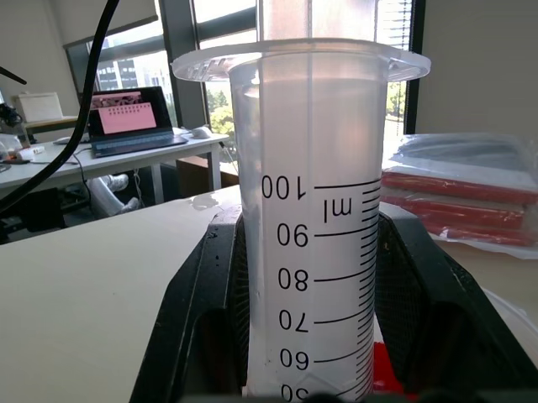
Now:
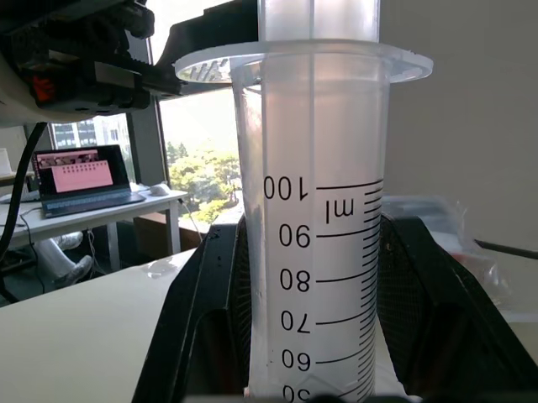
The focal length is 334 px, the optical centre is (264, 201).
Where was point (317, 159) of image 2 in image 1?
moved
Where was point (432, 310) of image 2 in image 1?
on the gripper
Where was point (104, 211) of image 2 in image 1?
[149, 152]
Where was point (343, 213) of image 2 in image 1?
moved
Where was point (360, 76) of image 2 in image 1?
moved
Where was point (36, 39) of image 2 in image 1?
out of view
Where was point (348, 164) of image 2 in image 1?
moved
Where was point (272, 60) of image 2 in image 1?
moved
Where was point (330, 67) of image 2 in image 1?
moved
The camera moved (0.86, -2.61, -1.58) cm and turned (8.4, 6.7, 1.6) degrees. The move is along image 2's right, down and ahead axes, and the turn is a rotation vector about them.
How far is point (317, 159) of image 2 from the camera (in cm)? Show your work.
Same point in image 1: it moved, so can't triangulate
Depth ≈ 6.9 cm
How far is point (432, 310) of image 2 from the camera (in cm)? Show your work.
Same point in image 1: it moves with the camera, so can't triangulate
Depth ≈ 6.0 cm
